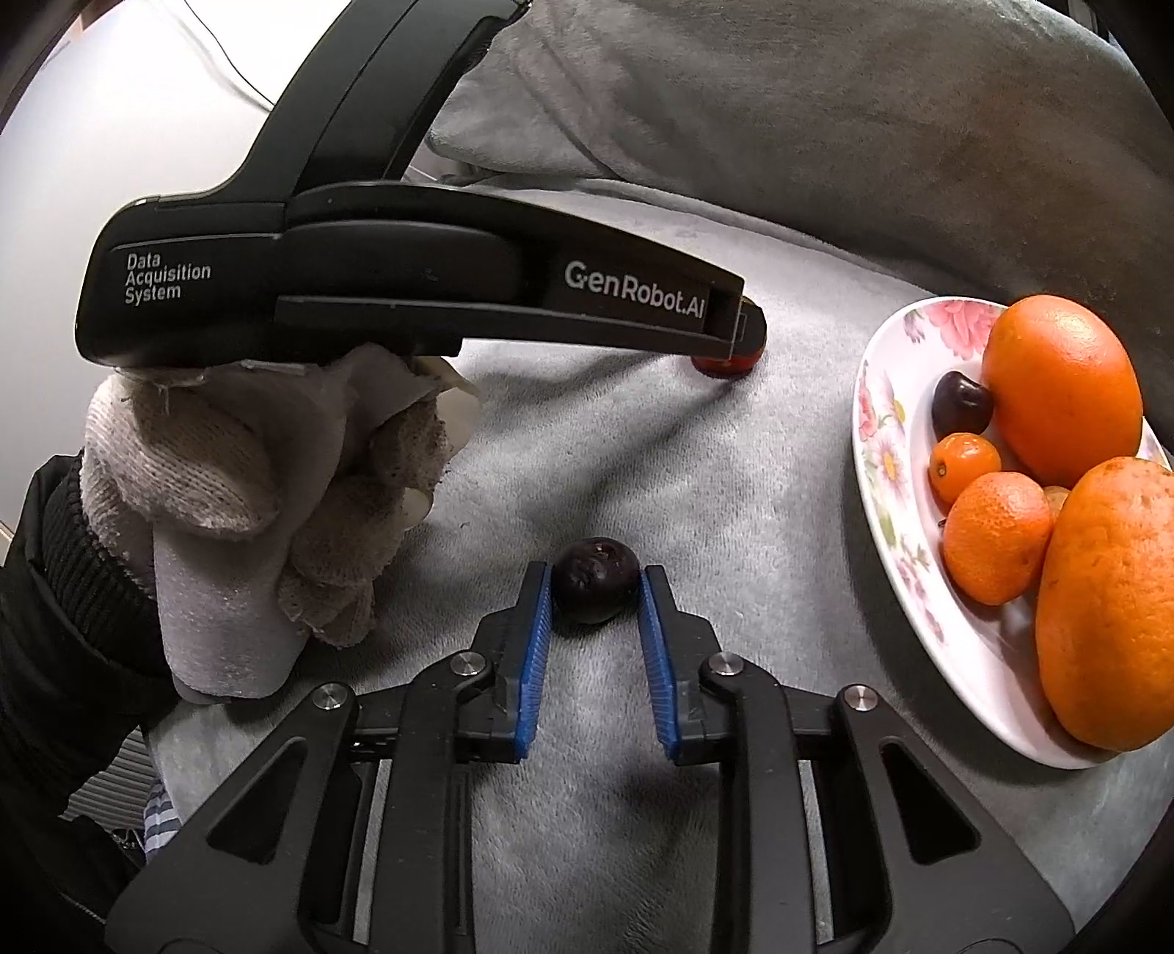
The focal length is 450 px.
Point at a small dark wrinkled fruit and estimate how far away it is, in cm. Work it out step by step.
Pixel: (593, 574)
Opposite edges: (551, 580), (638, 580)
Size in pixels = 638 − 551 = 87 px
Physical size ≈ 2.2 cm
Depth = focal length × physical size ÷ size in pixels = 450 × 2.2 ÷ 87 = 11.4 cm
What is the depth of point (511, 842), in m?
0.076
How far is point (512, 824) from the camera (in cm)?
7.9
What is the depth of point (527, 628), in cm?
9.1
